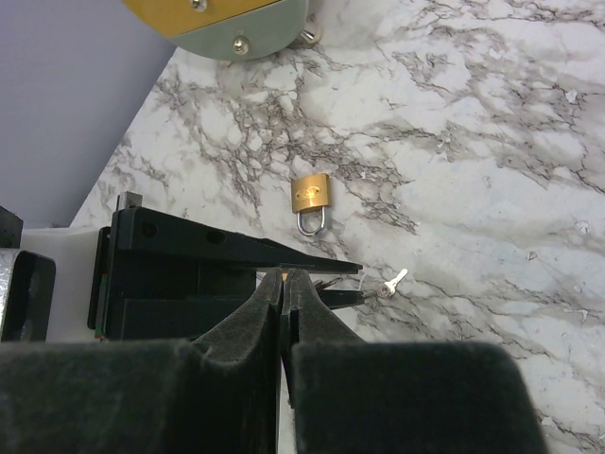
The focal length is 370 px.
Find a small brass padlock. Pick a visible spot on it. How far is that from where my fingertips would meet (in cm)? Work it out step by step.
Where the fingertips would meet: pixel (287, 274), depth ≈ 14.9 cm
Small brass padlock: pixel (309, 189), depth ≈ 43.3 cm
Ahead = object depth - fingertip depth = 43.3 - 14.9 = 28.4 cm
Right of the fingertips ≈ 1.3 cm
Down from the fingertips ≈ -6.4 cm
Straight-line distance = √(ahead² + right² + down²) = √(28.4² + 1.3² + (-6.4)²) = 29.1 cm
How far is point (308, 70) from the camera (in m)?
0.50
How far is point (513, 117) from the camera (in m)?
0.36
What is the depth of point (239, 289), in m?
0.21
